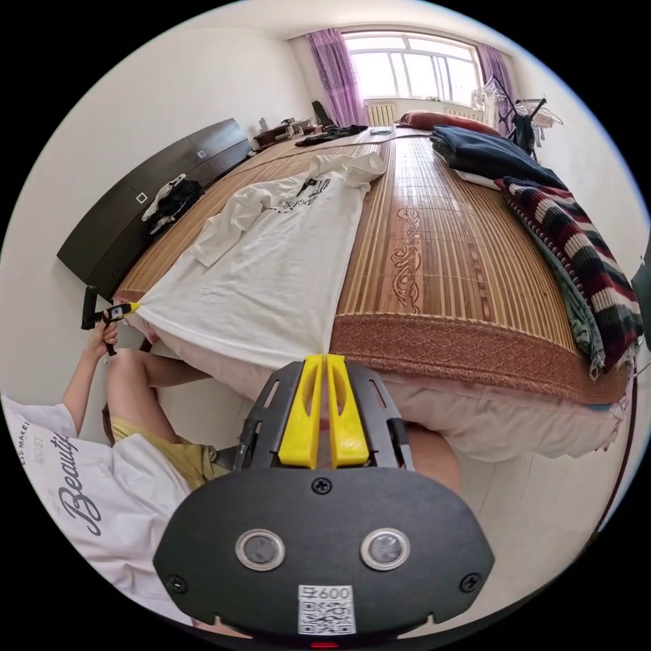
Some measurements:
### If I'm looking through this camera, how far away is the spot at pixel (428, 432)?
Close to 8.5 in.

